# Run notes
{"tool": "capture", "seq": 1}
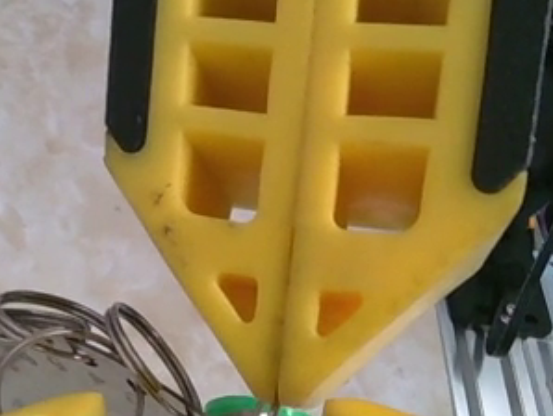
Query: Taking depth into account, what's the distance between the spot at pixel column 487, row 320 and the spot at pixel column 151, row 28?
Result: 42.8cm
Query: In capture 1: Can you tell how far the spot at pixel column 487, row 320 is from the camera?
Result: Its depth is about 48.0cm.
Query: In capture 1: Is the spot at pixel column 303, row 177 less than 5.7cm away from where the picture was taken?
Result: no
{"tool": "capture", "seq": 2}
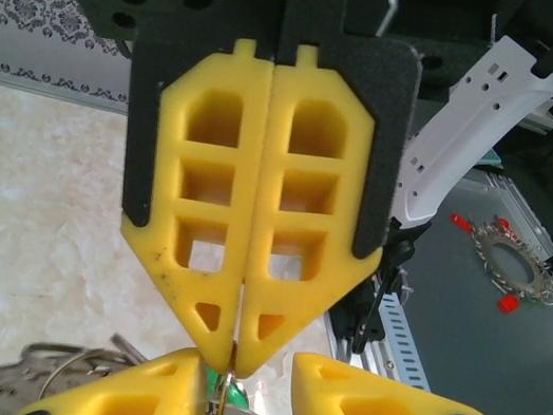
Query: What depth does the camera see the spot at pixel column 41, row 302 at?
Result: Roughly 38.5cm from the viewpoint.
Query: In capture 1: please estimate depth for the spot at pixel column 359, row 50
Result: That's 8.5cm.
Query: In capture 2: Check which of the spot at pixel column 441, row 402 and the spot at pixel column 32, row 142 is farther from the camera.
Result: I'd go with the spot at pixel column 32, row 142.
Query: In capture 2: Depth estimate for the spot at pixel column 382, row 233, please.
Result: Approximately 8.0cm.
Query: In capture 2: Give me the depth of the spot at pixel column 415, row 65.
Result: Its depth is about 7.7cm.
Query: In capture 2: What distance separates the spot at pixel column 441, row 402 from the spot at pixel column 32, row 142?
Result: Best guess: 56.4cm.
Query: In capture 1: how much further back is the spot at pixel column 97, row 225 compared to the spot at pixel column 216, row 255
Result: By about 33.3cm.
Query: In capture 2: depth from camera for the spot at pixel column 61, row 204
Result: The camera is 46.6cm from the spot at pixel column 61, row 204.
